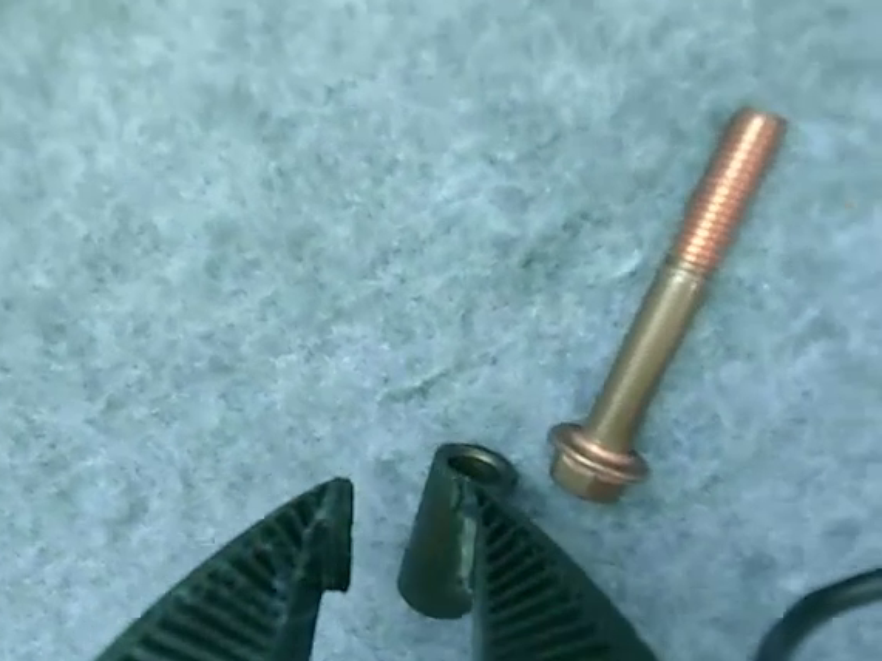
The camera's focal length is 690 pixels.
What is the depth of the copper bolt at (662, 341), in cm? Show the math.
True size ≈ 7.2 cm
Opposite edges: (575, 493), (784, 132)
Size in pixels = √((784 − 575)² + (493 − 132)²) = 417 px
Distance = focal length × true size / size in pixels = 690 × 7.2 / 417 = 11.9 cm
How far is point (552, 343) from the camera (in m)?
0.137
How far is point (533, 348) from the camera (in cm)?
13.8
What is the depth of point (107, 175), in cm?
13.9
